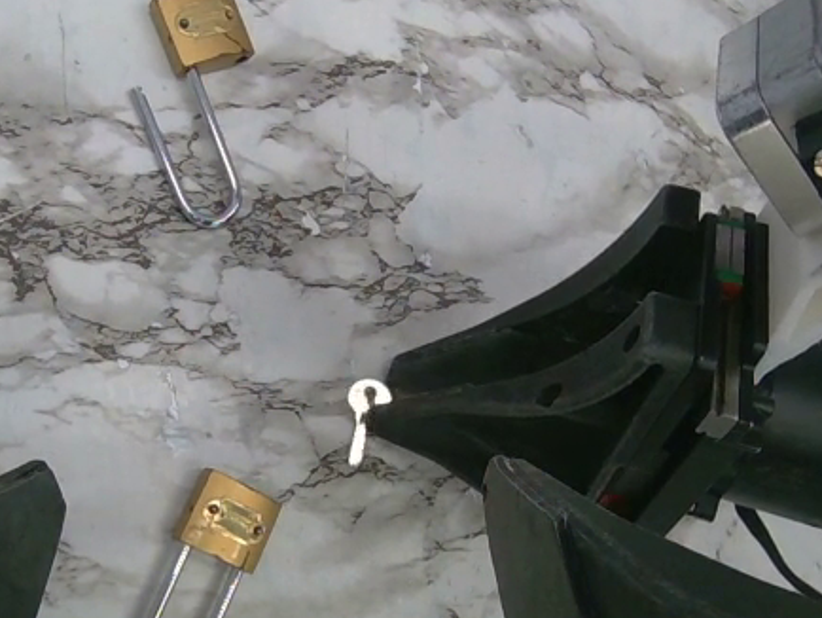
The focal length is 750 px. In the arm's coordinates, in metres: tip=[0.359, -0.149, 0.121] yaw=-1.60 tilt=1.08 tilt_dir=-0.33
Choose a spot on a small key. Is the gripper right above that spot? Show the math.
Small key: pixel (368, 393)
Going straight down, the gripper lands at: (122, 478)
Offset right in the image ≈ 0.094 m
Offset up in the image ≈ 0.032 m
Image right, in the arm's axes = (cos(yaw), sin(yaw)) = (cos(-1.60), sin(-1.60)) = (-0.029, -1.000)
Image up, in the arm's axes = (-sin(yaw), cos(yaw)) = (1.000, -0.029)
Move = offset right × image right + offset up × image up = 0.094 × (-0.029, -1.000) + 0.032 × (1.000, -0.029) = (0.029, -0.095) m
Target = tip + move = (0.359, -0.149) + (0.029, -0.095) = (0.388, -0.244) m
Length of the move = √(0.029² + (-0.095)²) = 0.099 m
Lined up (within 0.02 m)? 0.099 ≥ 0.02, so no
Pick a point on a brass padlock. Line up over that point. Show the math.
Brass padlock: pixel (199, 27)
Going straight down, the gripper lands at: (122, 478)
Offset right in the image ≈ 0.018 m
Offset up in the image ≈ 0.154 m
Image right, in the arm's axes = (cos(yaw), sin(yaw)) = (cos(-1.60), sin(-1.60)) = (-0.029, -1.000)
Image up, in the arm's axes = (-sin(yaw), cos(yaw)) = (1.000, -0.029)
Move = offset right × image right + offset up × image up = 0.018 × (-0.029, -1.000) + 0.154 × (1.000, -0.029) = (0.153, -0.022) m
Target = tip + move = (0.359, -0.149) + (0.153, -0.022) = (0.512, -0.171) m
Length of the move = √(0.153² + (-0.022)²) = 0.155 m
Lined up before moving (within 0.02 m)? 0.155 ≥ 0.02, so no
